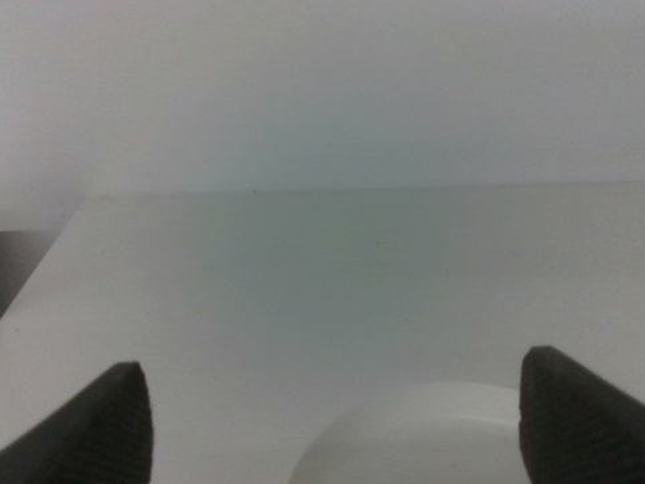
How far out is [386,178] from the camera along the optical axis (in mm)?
653

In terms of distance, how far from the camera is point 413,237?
0.569 m

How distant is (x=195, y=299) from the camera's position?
18.80 inches

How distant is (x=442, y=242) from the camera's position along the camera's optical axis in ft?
1.829

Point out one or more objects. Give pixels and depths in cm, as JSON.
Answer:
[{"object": "white bowl", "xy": [430, 430], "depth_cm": 35.6}]

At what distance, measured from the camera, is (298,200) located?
0.650 metres

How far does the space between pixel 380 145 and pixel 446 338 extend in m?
0.267

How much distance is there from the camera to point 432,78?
60.7cm

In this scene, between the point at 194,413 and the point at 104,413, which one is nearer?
the point at 104,413

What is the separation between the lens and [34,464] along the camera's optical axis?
0.265 ft

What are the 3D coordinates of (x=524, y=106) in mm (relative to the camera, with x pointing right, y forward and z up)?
(206, 622, 138)

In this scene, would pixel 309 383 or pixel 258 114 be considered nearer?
pixel 309 383

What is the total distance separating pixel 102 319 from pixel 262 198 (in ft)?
0.809

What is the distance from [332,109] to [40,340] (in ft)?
1.137

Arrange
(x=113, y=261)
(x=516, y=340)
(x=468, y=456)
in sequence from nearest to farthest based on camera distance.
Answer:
(x=468, y=456), (x=516, y=340), (x=113, y=261)

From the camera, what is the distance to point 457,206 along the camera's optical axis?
63.0 cm

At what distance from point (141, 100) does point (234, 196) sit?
13.5 cm

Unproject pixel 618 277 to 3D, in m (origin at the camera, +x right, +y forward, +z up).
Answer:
(0.243, 0.503, -0.029)
